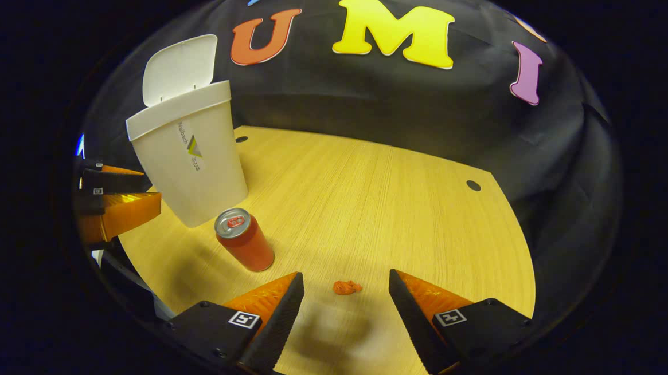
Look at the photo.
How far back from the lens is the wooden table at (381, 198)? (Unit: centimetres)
approximately 38.0 centimetres
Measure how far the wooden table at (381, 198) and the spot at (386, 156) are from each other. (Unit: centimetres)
approximately 20.3 centimetres
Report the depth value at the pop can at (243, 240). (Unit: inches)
approximately 7.0 inches
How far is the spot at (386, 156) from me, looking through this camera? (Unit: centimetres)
approximately 52.2 centimetres
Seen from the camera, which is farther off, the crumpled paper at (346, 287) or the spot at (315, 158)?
the spot at (315, 158)
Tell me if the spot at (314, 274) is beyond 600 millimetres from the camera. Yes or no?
no
